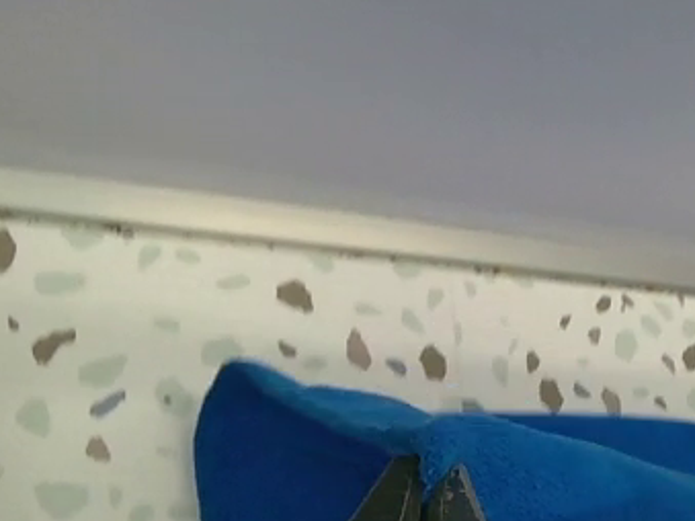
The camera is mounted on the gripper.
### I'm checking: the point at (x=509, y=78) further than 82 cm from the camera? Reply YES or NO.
NO

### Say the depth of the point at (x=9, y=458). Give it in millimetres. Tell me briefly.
From the viewpoint of this photo, the point at (x=9, y=458) is 332 mm away.

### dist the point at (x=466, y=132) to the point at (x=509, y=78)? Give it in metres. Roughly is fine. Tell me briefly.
The point at (x=509, y=78) lies at a distance from the point at (x=466, y=132) of about 0.04 m.

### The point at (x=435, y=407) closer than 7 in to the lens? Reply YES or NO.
NO

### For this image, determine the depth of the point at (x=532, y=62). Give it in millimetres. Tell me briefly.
The camera sees the point at (x=532, y=62) at a depth of 351 mm.

